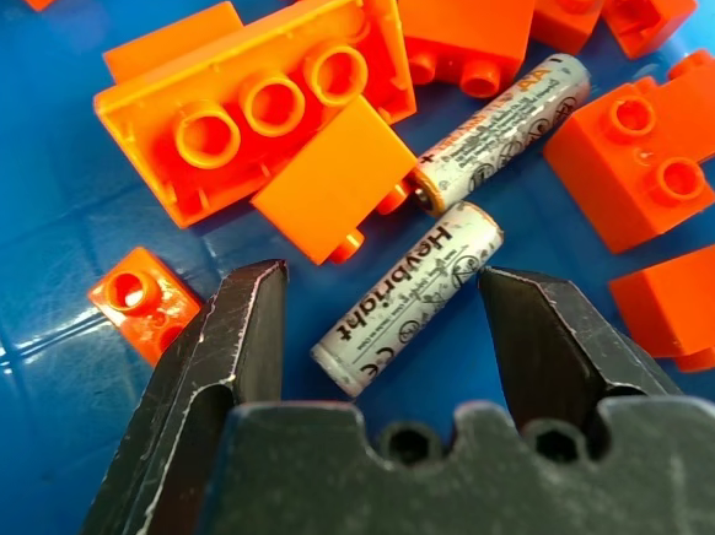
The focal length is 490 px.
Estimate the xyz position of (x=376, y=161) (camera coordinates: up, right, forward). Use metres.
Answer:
(0.022, 0.004, 0.099)

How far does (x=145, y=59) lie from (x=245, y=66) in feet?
0.080

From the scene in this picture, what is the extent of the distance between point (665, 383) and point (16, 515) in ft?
0.407

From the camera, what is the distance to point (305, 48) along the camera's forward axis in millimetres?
99

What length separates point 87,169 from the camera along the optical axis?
0.375 ft

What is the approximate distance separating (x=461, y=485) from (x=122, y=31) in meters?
0.131

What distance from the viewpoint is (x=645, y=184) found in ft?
0.330

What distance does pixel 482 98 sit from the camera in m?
0.122

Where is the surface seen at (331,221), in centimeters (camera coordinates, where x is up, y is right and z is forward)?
(0.9, -0.5, 9.8)

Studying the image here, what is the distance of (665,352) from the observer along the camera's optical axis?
10.1 cm

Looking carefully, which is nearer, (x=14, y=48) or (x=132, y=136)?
(x=132, y=136)

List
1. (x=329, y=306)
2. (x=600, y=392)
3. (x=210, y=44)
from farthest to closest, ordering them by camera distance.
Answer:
(x=329, y=306), (x=210, y=44), (x=600, y=392)

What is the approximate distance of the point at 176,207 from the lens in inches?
4.15

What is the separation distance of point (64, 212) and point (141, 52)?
0.137ft

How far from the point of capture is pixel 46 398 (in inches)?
4.12

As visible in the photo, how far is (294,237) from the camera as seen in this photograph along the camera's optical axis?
9.6 centimetres

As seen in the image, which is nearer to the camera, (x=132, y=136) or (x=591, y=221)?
(x=132, y=136)

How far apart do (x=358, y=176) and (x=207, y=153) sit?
3.2 centimetres

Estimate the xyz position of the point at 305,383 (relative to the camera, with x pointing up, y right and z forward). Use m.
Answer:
(-0.026, -0.012, 0.109)

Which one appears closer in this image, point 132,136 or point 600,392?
point 600,392

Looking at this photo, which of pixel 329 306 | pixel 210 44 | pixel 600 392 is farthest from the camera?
pixel 329 306

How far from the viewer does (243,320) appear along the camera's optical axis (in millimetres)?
81

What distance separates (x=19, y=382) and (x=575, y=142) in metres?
0.135
